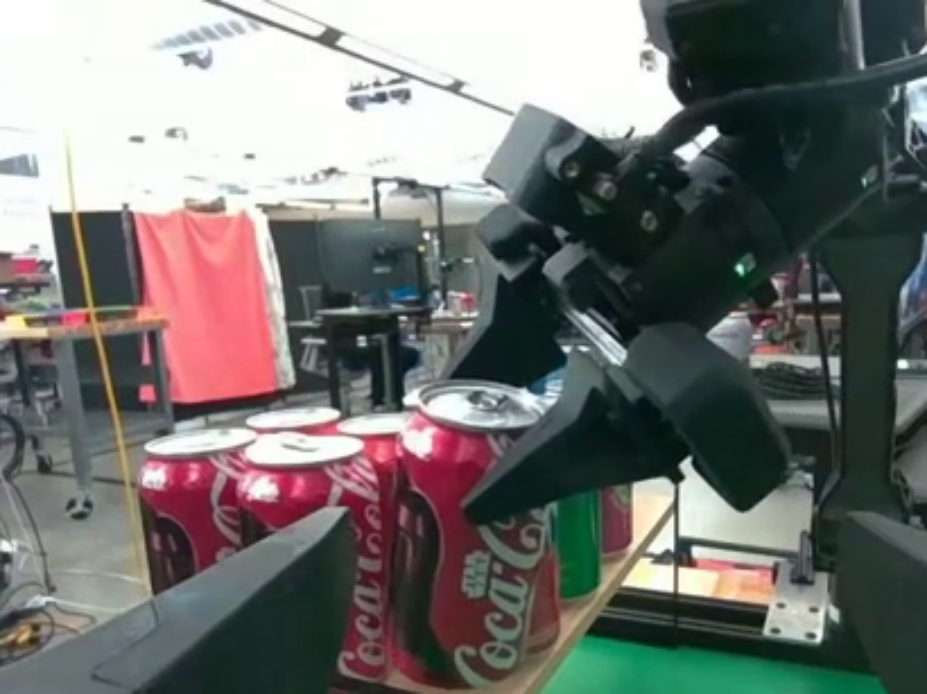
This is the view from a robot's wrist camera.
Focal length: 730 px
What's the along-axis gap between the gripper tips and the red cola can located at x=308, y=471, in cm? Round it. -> about 20 cm
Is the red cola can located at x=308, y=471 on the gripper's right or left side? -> left
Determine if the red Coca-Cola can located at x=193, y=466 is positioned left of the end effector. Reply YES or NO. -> YES
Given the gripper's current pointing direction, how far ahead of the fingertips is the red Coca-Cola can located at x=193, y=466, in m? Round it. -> about 0.23 m
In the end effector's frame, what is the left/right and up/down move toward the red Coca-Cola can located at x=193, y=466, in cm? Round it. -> 18 cm to the left, then 9 cm down
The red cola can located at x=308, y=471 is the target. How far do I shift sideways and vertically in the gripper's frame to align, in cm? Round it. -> 11 cm to the left, then 8 cm down
